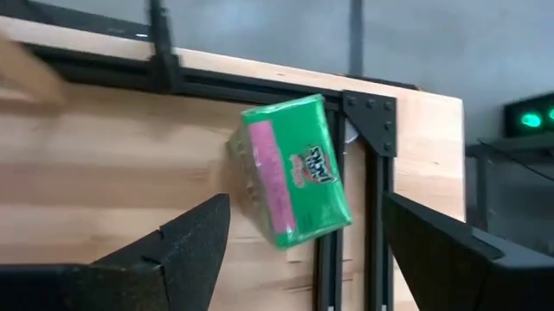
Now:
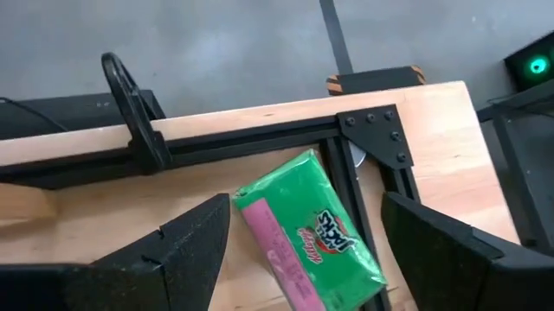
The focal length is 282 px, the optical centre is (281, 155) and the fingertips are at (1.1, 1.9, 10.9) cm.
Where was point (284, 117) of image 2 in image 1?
[295, 80]
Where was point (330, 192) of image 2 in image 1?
[324, 134]
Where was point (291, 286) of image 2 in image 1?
[272, 198]
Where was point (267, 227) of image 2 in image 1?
[267, 145]
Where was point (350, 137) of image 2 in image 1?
[348, 115]
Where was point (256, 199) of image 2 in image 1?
[263, 119]
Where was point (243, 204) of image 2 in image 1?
[251, 120]
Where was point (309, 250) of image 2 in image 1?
[295, 174]
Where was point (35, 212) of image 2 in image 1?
[48, 95]
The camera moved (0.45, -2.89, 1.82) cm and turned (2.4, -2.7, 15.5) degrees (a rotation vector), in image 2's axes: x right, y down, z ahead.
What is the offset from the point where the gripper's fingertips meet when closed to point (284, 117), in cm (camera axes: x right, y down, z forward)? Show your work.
In image 1: (295, 80)
Lens distortion: small
Without the rotation = (295, 80) rotated by (-2.4, 2.7, -15.5) degrees = (289, 89)
Parallax in y = 89 − 117 = -28 px
Pixels from centre = 89 − 155 = -66 px
Depth = (focal length × move down − pixels from centre × move ahead) / parallax = (282 × (-2.89) − (-66) × 1.82) / (-28) = (-814.98 − (-120.12)) / (-28) = -694.86 / (-28) = 24.8 cm
Right of the camera = (x − centre x) × depth / focal length = (284 − 281) × 24.8 / 282 = 0.3 cm
Down from the camera = (y − centre y) × depth / focal length = (117 − 155) × 24.8 / 282 = -3.3 cm
From the fingertips = (right, down, depth) − fingertips = (0.3, -3.3, 24.8) − (1.1, 1.9, 10.9) = (-0.8, -5.2, 13.9) cm
Between the fingers? no
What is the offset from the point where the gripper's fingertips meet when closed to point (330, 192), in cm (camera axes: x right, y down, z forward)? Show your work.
In image 1: (324, 134)
Lens distortion: small
Without the rotation = (324, 134) rotated by (-2.4, 2.7, -15.5) degrees = (332, 133)
Parallax in y = 133 − 192 = -59 px
Pixels from centre = 133 − 155 = -22 px
Depth = (focal length × move down − pixels from centre × move ahead) / parallax = (282 × (-2.89) − (-22) × 1.82) / (-59) = (-814.98 − (-40.04)) / (-59) = -774.94 / (-59) = 13.1 cm
Right of the camera = (x − centre x) × depth / focal length = (330 − 281) × 13.1 / 282 = 2.3 cm
Down from the camera = (y − centre y) × depth / focal length = (192 − 155) × 13.1 / 282 = 1.7 cm
From the fingertips = (right, down, depth) − fingertips = (2.3, 1.7, 13.1) − (1.1, 1.9, 10.9) = (1.2, -0.2, 2.2) cm
Between the fingers? no
